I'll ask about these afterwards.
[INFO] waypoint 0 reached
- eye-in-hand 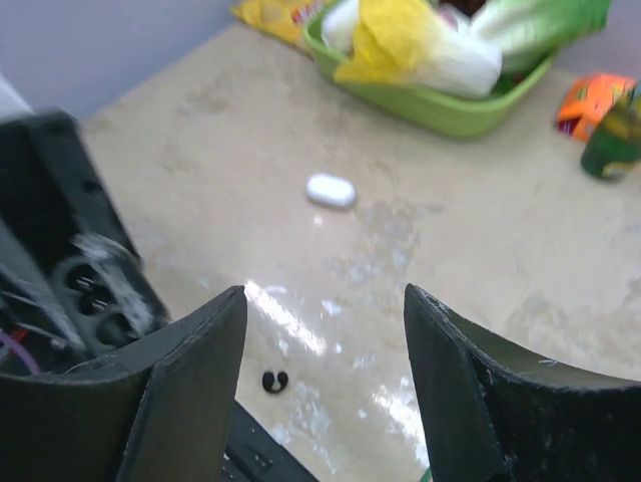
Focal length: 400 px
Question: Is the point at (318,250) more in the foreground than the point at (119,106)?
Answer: Yep.

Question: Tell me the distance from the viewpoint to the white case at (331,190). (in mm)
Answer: About 510 mm.

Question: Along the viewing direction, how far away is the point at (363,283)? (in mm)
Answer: About 462 mm.

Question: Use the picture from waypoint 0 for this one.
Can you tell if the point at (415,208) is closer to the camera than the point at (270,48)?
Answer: Yep.

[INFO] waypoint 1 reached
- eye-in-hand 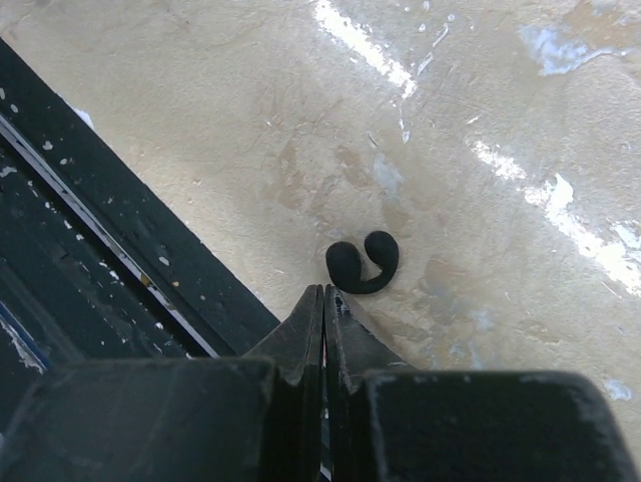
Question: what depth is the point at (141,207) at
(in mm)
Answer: About 184 mm.

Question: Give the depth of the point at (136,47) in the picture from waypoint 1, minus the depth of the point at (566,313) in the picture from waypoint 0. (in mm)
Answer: -258 mm.

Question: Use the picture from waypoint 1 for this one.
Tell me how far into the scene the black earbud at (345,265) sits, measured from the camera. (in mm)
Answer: About 148 mm.

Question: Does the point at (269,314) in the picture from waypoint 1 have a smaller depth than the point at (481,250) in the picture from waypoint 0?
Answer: Yep.

